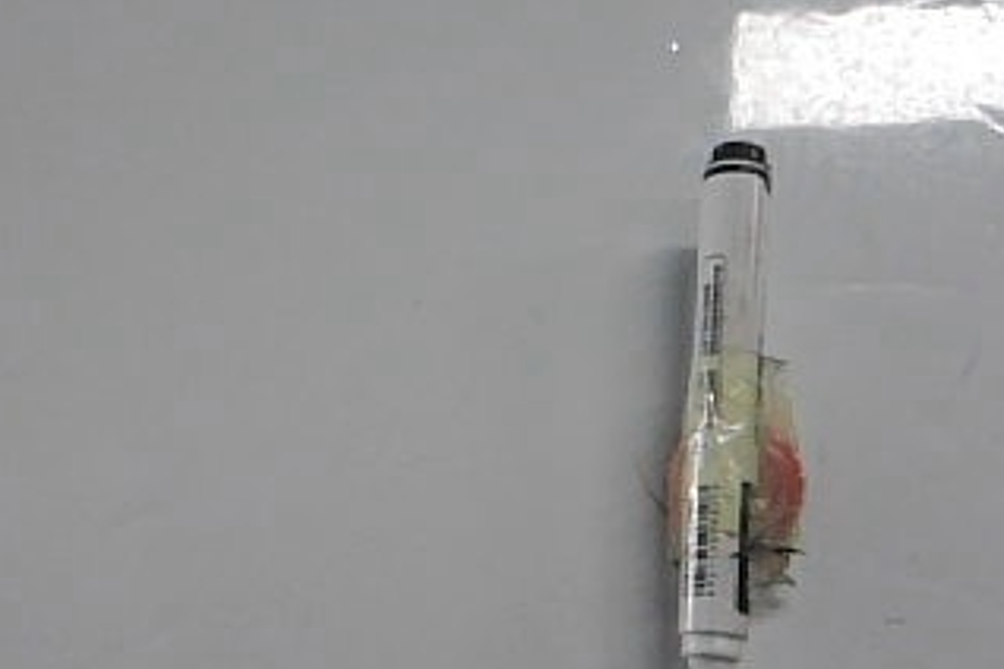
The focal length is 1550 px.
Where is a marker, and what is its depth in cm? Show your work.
Position in the image: (721, 414)
Opposite edges: (680, 452), (759, 455)
Size in the image = √((759 - 680)² + (455 - 452)²) = 79 px
Real size ≈ 1.7 cm
Depth = focal length · real size / size in the image = 1550 · 1.7 / 79 = 33.4 cm
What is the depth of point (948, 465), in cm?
35.1
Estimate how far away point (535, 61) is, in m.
0.395
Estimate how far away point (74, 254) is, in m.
0.376
